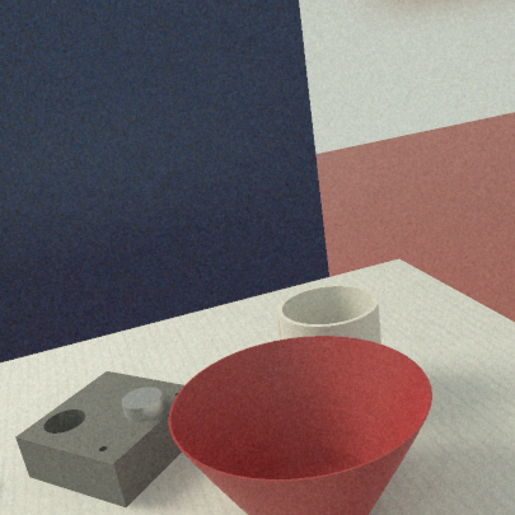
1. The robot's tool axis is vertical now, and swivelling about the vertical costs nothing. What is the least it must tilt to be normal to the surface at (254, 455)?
62°
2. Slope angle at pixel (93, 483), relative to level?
90°
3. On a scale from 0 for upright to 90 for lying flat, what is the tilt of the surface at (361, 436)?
28°
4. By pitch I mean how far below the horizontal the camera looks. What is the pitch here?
19°
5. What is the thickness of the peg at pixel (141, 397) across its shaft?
3.1 centimetres
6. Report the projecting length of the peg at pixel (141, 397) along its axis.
1.2 centimetres
